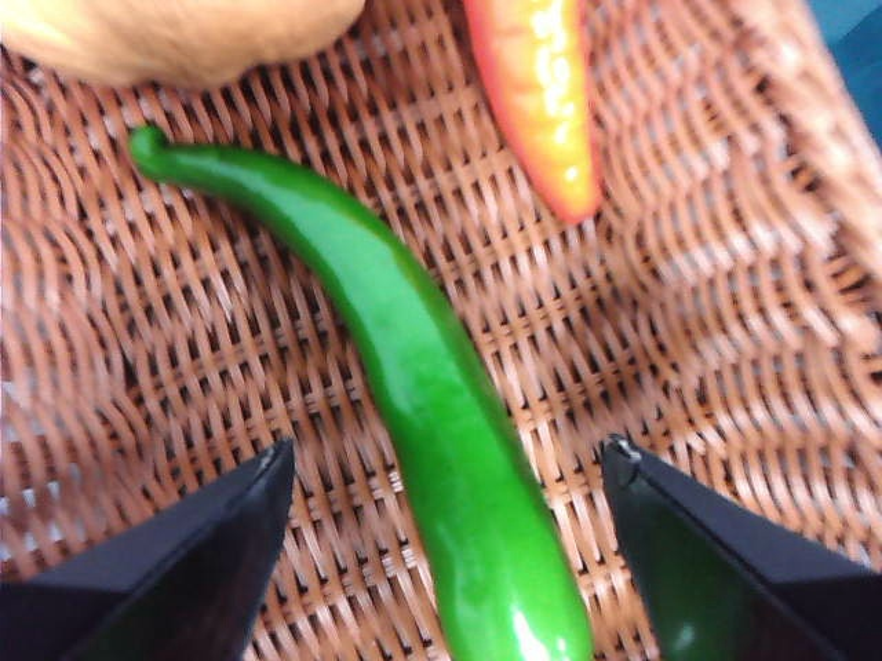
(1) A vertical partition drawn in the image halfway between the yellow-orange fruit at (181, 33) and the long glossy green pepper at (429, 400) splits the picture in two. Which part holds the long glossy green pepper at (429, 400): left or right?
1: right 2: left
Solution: 1: right
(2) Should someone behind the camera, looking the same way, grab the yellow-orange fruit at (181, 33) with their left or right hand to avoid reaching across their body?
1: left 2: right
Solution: 1: left
